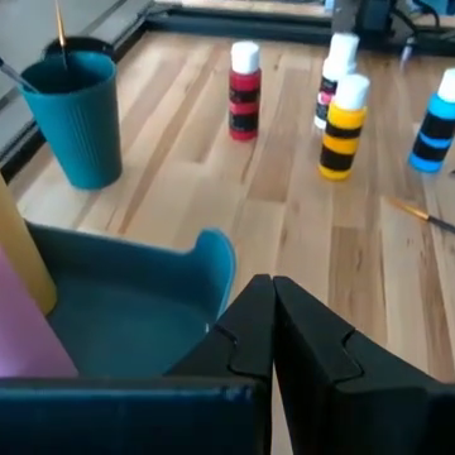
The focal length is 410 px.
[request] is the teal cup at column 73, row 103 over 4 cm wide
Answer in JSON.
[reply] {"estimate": true}
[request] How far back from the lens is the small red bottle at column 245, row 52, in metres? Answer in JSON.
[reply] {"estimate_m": 0.397}
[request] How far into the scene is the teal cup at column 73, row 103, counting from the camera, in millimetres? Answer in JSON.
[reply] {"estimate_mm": 323}
